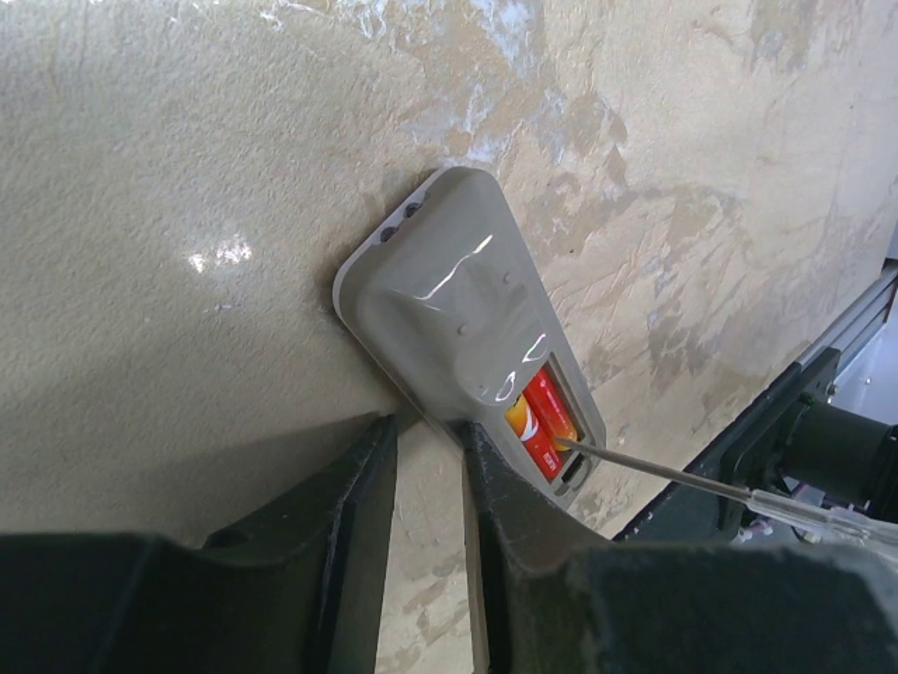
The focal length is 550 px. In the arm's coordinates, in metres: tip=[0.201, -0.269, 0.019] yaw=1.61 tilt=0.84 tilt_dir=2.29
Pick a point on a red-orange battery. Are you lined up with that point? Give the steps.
Red-orange battery: at (525, 424)
Where the gripper would land if lowered straight down: (427, 431)
Gap right in the picture ≈ 0.030 m
Gap up in the picture ≈ -0.005 m
Picture right, in the arm's axes = (cos(yaw), sin(yaw)) = (cos(1.61), sin(1.61)) = (-0.039, 0.999)
Picture up, in the arm's axes = (-sin(yaw), cos(yaw)) = (-0.999, -0.039)
Move = gap right × picture right + gap up × picture up = 0.030 × (-0.039, 0.999) + (-0.005) × (-0.999, -0.039) = (0.004, 0.030) m
Target = tip + move = (0.201, -0.269) + (0.004, 0.030) = (0.205, -0.239) m
Distance to move = √(0.004² + 0.030²) = 0.030 m
Lined up (within 0.02 m)? 0.030 ≥ 0.02, so no
